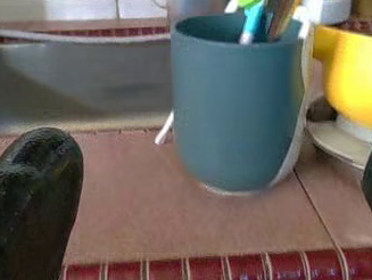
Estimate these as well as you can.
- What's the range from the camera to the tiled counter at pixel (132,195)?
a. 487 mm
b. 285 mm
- b
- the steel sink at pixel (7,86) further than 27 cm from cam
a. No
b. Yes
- b
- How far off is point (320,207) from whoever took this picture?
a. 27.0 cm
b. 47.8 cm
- a
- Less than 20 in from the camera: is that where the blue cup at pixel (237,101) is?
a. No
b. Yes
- b
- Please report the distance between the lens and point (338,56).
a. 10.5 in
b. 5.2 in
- a
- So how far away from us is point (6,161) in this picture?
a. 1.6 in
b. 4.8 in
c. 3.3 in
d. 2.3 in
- c
